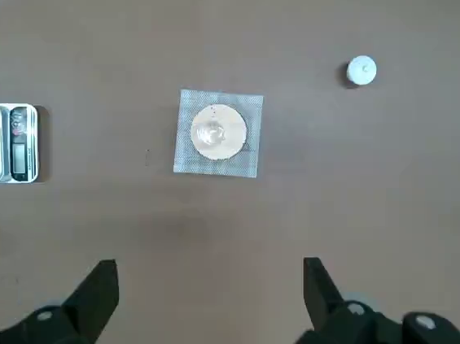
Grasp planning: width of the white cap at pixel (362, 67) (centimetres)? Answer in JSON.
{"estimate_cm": 5}

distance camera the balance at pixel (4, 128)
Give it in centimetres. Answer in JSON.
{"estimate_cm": 58}

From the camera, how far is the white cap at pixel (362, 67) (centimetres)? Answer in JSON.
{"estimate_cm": 56}

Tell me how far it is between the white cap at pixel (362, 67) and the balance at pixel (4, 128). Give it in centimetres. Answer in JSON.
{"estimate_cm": 66}

